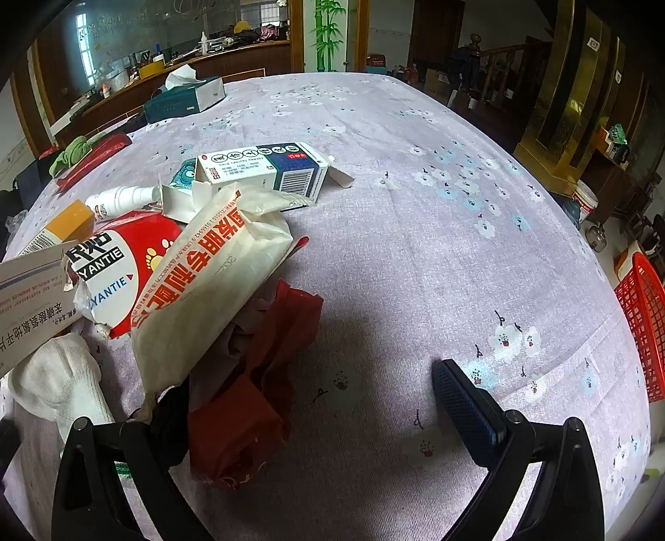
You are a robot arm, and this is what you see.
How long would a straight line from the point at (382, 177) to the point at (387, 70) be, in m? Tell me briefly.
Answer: Best guess: 4.417 m.
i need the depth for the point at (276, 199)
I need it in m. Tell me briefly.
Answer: Depth: 0.105 m.
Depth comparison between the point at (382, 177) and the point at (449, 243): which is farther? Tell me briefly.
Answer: Farther: the point at (382, 177)
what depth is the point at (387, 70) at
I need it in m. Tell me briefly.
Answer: Roughly 2.909 m from the viewpoint.
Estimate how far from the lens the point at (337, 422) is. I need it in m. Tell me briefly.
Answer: About 0.100 m from the camera.
